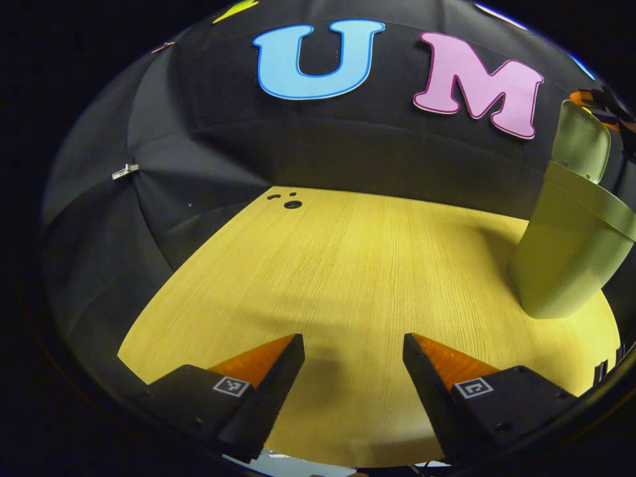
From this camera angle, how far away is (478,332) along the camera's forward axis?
0.735ft

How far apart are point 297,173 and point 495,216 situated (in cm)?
70.6

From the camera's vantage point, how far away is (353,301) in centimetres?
31.3

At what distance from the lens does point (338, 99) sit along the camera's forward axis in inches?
16.82

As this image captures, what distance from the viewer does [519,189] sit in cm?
40.7

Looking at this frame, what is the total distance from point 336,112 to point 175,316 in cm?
61.5

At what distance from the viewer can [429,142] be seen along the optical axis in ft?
1.46

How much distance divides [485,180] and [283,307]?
0.65 m

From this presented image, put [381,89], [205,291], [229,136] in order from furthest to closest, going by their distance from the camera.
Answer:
[229,136]
[381,89]
[205,291]

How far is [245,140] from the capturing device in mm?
584

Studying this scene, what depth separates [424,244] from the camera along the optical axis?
1.423ft

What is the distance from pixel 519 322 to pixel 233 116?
90.3 centimetres

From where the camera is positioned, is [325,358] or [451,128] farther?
[451,128]

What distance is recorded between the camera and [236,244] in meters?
0.46

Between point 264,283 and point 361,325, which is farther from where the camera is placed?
point 264,283

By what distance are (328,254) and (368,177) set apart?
327 mm

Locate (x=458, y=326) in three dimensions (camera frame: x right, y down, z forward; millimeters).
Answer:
(208, 154, 244)

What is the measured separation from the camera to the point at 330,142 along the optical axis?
539 millimetres

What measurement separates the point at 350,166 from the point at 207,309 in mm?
544

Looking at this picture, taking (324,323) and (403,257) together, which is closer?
(324,323)

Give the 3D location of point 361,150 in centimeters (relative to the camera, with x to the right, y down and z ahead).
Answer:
(11.2, -28.0, 53.3)

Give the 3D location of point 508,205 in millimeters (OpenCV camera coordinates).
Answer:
(595, -131, 463)

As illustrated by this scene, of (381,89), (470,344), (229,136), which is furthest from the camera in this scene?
(229,136)
